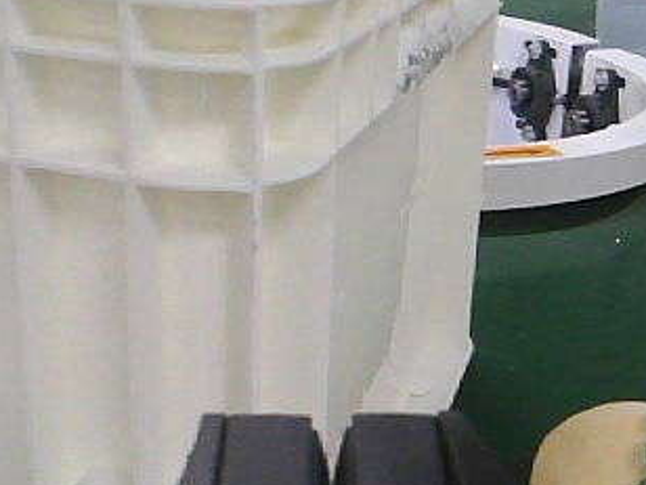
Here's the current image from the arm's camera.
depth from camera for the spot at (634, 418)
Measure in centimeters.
32 cm.
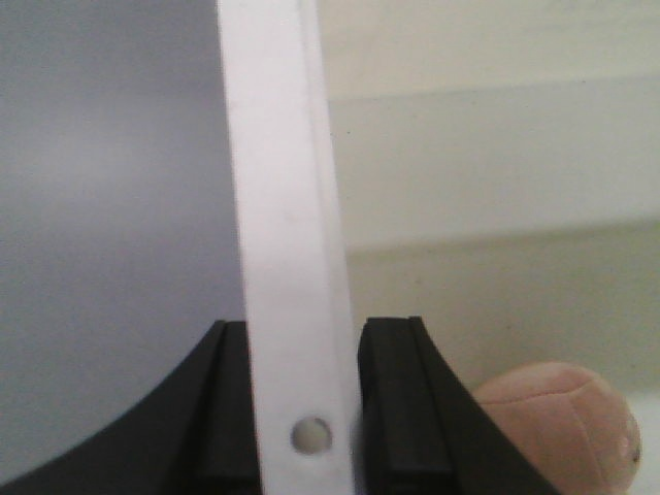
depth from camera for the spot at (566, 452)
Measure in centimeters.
23 cm.
